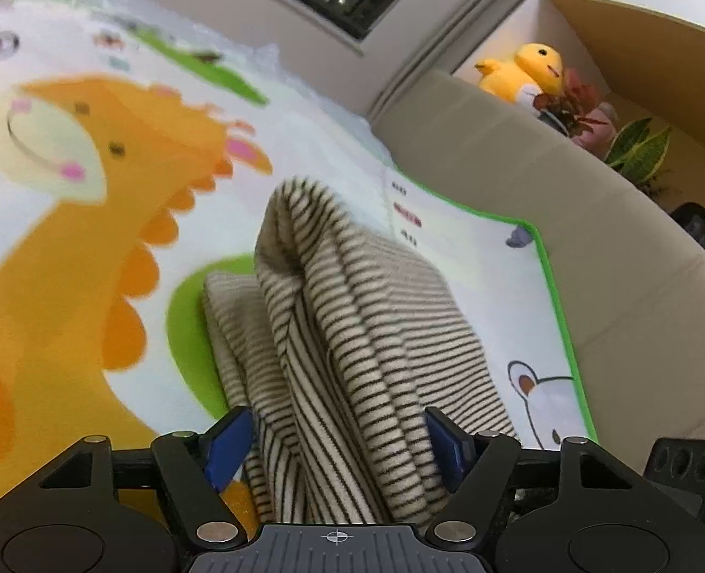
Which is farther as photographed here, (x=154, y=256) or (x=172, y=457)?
(x=154, y=256)

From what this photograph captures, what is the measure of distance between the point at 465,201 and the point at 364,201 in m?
0.354

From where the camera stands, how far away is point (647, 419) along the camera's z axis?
37.2 centimetres

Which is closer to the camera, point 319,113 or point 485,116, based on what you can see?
point 319,113

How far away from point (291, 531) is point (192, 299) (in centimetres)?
15.9

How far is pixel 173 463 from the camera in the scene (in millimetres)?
76

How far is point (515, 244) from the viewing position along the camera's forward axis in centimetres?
64.3

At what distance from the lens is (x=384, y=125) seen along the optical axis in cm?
126.7

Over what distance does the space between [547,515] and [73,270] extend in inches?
7.68

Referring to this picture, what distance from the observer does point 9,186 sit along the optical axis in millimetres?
150

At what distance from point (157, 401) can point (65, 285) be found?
6.7cm

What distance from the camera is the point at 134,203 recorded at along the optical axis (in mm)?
215

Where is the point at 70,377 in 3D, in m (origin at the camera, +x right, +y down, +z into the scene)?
(-0.105, 0.032, 0.120)

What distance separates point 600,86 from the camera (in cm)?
126.2

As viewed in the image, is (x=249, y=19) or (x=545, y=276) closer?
(x=545, y=276)

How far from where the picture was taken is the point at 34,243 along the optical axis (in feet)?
0.473

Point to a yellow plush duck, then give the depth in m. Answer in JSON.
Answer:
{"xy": [523, 72], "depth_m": 1.078}

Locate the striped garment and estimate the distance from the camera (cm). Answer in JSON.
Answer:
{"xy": [351, 339], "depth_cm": 12.2}

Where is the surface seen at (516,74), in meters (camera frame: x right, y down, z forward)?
(0.519, -0.676, 1.073)

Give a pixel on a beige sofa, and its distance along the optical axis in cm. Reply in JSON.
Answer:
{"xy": [604, 242], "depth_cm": 52.9}
